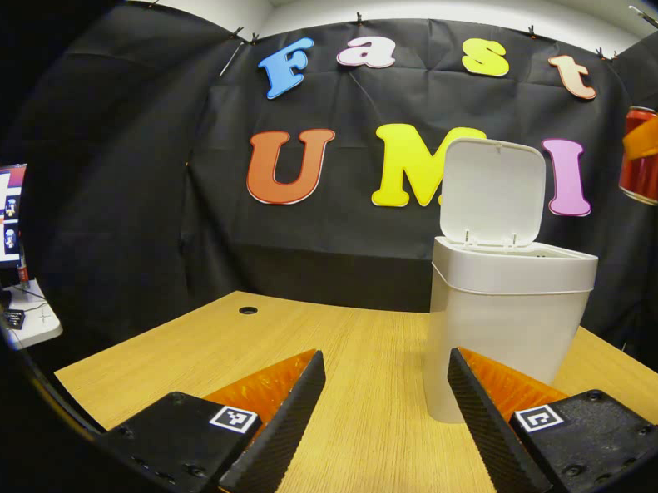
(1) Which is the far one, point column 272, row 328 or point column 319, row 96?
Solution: point column 319, row 96
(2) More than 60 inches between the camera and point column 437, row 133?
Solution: no
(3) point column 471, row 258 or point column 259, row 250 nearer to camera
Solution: point column 471, row 258
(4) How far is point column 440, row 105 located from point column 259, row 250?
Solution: 33 inches
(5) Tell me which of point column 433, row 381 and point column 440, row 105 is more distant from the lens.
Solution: point column 440, row 105
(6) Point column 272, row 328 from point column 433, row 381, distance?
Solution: 16 inches
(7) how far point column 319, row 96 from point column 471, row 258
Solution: 36 inches
